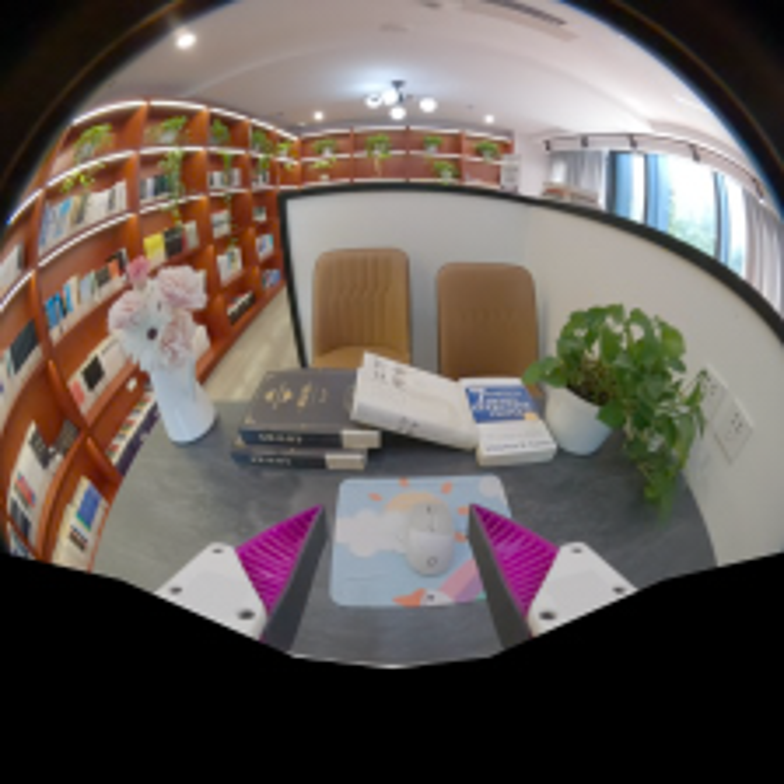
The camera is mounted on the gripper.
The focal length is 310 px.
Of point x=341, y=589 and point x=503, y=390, point x=341, y=589 is lower.
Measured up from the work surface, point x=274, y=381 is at 0.07 metres.
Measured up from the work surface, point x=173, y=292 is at 0.30 metres.
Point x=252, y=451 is 0.03 metres above the work surface.
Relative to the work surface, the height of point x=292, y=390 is 0.07 metres.
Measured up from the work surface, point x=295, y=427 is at 0.06 metres.
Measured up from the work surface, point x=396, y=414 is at 0.09 metres.
